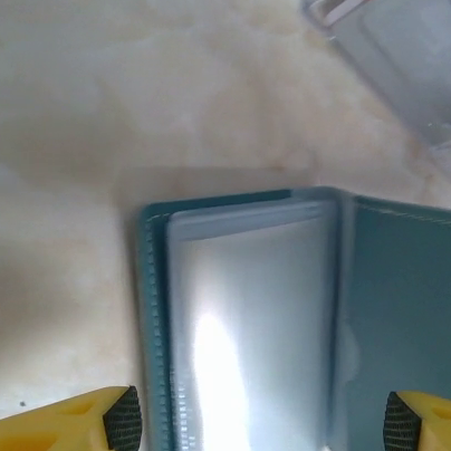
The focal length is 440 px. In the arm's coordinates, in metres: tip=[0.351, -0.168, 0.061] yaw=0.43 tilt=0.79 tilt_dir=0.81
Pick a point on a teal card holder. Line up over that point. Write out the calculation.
Teal card holder: at (423, 315)
Spot straight below the gripper: (173, 357)
Error right in the picture ≈ 0.052 m
Error up in the picture ≈ 0.011 m
Picture right, in the arm's axes = (cos(yaw), sin(yaw)) = (cos(0.43), sin(0.43)) = (0.909, 0.417)
Picture up, in the arm's axes = (-sin(yaw), cos(yaw)) = (-0.417, 0.909)
Move = error right × picture right + error up × picture up = 0.052 × (0.909, 0.417) + 0.011 × (-0.417, 0.909) = (0.043, 0.032) m
New position = tip + move = (0.351, -0.168) + (0.043, 0.032) = (0.394, -0.136) m
Length of the move = √(0.043² + 0.032²) = 0.054 m
Lined up to begin with (within 0.02 m)? 0.054 ≥ 0.02, so no
